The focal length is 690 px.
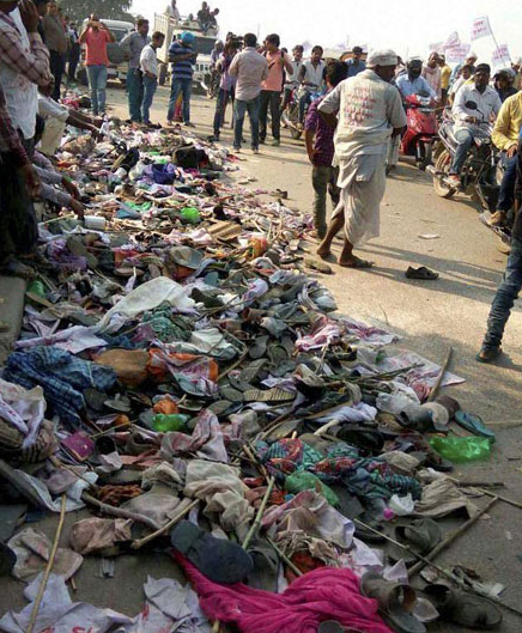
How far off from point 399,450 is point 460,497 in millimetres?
480

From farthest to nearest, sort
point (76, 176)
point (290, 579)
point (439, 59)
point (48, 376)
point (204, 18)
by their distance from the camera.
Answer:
1. point (204, 18)
2. point (439, 59)
3. point (76, 176)
4. point (48, 376)
5. point (290, 579)

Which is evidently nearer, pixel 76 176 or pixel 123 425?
pixel 123 425

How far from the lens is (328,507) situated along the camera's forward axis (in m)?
3.32

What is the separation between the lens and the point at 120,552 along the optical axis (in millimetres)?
2922

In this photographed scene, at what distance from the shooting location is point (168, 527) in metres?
2.99

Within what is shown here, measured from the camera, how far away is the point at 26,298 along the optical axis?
4.96 m

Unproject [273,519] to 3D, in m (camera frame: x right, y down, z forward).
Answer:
(0.06, 0.95, 3.23)

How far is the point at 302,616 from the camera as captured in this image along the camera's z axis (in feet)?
8.64

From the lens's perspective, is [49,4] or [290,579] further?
[49,4]

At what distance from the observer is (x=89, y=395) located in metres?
3.91

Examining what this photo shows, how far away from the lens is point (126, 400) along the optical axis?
4.07 metres

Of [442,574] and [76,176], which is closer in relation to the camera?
[442,574]

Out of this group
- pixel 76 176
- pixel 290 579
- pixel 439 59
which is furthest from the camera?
pixel 439 59

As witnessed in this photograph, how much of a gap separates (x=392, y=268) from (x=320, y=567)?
4.80 meters

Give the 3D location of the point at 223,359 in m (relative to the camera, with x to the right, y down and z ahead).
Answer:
(-0.26, 0.30, 4.80)

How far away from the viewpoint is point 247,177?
443 inches

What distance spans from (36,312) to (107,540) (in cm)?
234

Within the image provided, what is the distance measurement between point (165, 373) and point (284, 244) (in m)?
3.66

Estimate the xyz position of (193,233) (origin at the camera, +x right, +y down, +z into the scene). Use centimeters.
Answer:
(-71, -87, 732)

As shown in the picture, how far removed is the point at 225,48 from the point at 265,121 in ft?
5.72

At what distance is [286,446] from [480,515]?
3.46 feet

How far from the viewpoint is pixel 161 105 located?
19433mm
